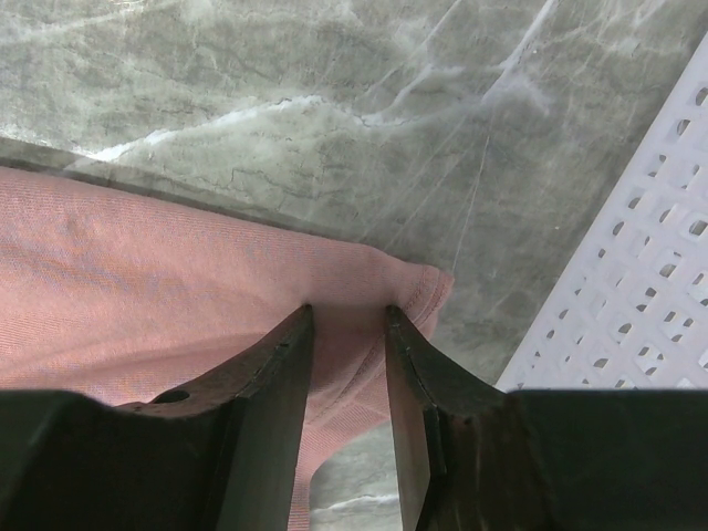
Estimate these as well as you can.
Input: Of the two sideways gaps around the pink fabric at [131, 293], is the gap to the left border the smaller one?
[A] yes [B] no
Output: A
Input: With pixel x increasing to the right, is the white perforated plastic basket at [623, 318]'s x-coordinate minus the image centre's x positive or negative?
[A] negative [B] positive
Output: B
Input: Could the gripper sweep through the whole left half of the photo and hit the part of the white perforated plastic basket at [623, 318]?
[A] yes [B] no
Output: B
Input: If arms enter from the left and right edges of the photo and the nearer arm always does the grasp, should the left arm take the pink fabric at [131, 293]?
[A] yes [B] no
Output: A
